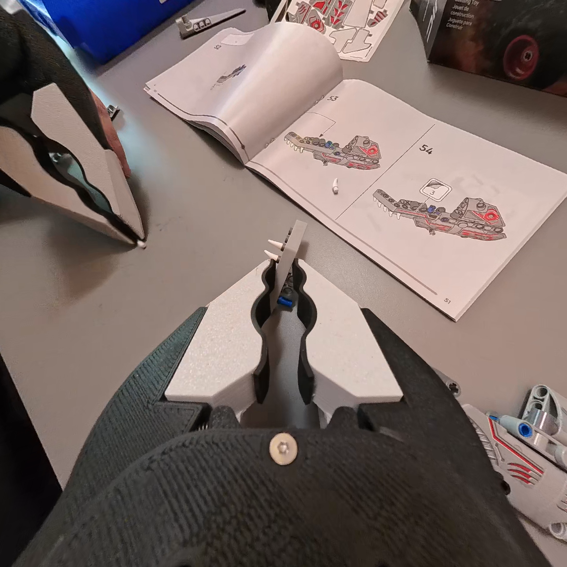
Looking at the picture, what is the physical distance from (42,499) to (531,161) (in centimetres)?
37.9

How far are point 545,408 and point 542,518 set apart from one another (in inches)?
1.67

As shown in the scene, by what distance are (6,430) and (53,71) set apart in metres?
0.227

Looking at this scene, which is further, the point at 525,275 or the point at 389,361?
the point at 525,275

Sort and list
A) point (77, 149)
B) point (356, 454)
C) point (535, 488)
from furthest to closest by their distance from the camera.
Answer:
point (77, 149), point (535, 488), point (356, 454)

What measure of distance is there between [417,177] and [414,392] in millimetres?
166

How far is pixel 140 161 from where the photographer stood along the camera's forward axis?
0.236 metres

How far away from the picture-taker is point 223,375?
68mm

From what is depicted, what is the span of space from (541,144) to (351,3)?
0.767 ft

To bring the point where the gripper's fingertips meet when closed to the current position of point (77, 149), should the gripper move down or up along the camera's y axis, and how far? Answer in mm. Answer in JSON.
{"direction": "up", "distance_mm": 76}

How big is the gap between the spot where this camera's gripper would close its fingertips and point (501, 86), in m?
0.227

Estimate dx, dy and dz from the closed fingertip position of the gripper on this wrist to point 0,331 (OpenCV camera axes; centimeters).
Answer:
(-23.0, 5.3, 4.1)

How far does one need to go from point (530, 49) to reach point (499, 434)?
25.4 cm

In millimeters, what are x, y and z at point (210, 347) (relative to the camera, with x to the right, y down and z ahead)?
(-24, 21, 77)

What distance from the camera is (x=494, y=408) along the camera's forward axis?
0.397ft

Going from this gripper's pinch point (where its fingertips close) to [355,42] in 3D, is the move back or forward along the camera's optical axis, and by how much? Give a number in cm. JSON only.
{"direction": "forward", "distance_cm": 8.7}

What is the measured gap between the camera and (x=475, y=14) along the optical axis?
0.173 m

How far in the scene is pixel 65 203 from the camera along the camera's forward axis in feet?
0.545

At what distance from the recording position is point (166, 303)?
0.176 metres

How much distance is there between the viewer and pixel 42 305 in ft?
0.640

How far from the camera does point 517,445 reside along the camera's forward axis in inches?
3.83

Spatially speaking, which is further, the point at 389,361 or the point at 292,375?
the point at 292,375

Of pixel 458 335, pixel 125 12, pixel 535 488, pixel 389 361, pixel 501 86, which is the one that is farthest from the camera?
pixel 125 12

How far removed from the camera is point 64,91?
149mm

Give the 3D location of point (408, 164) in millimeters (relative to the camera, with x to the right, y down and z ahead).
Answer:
(94, -90, 179)

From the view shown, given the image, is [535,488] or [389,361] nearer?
[389,361]

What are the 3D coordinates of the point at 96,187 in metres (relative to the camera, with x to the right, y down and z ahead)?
(-0.133, -0.068, 0.169)
